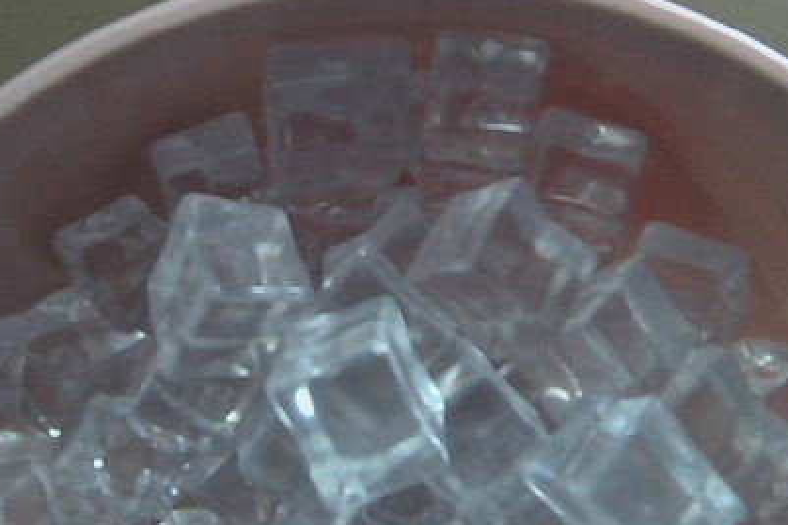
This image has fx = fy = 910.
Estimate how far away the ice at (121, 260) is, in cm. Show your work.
Actual size ≈ 2.1 cm
Edge pixels: (86, 296), (162, 220)
Size in the image = √((162 − 86)² + (296 − 220)²) = 107 px
Distance from the camera = focal length × actual size / size in the image = 910 × 2.1 / 107 = 17.9 cm
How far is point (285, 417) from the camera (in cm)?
14.4
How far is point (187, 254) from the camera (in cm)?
15.2
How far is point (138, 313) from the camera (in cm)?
17.7
